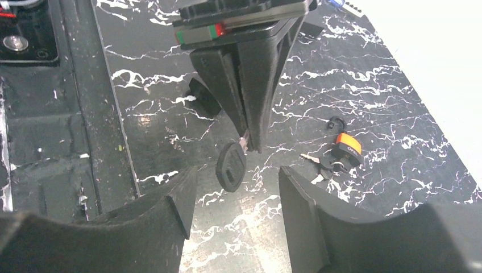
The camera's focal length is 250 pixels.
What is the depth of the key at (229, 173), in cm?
15.3
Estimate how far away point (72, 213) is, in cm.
22.5
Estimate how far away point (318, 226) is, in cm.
7.4
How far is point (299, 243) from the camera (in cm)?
9.8
